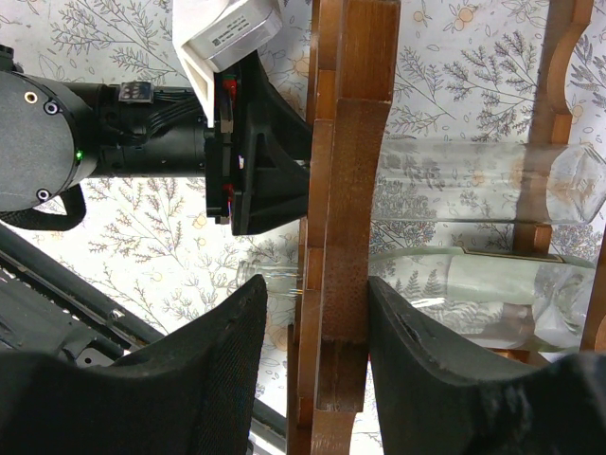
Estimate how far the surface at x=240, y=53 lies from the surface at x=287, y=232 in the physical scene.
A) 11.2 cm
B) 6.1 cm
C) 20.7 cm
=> C) 20.7 cm
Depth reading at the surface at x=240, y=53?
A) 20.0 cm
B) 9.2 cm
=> A) 20.0 cm
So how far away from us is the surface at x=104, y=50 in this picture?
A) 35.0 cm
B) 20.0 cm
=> A) 35.0 cm
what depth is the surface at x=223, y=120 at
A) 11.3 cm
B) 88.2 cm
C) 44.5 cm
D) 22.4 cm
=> D) 22.4 cm
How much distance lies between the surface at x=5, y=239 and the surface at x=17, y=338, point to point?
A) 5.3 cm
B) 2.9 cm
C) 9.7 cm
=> C) 9.7 cm
